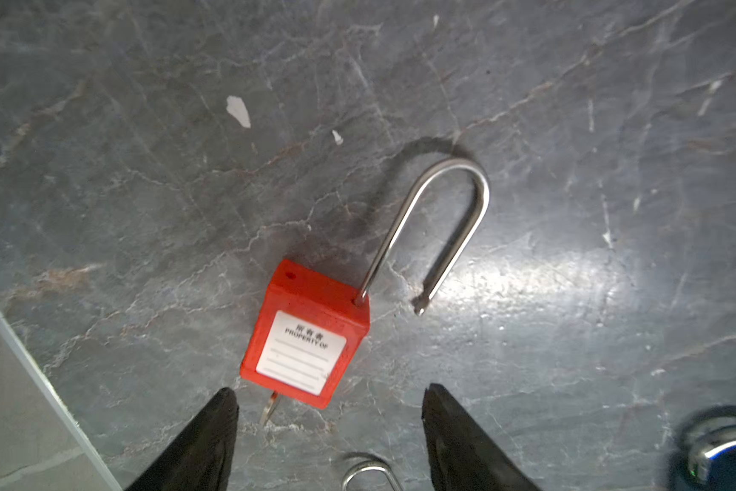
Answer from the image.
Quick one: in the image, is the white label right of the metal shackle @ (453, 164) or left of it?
left
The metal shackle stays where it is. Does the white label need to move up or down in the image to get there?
up
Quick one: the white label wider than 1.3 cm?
Yep
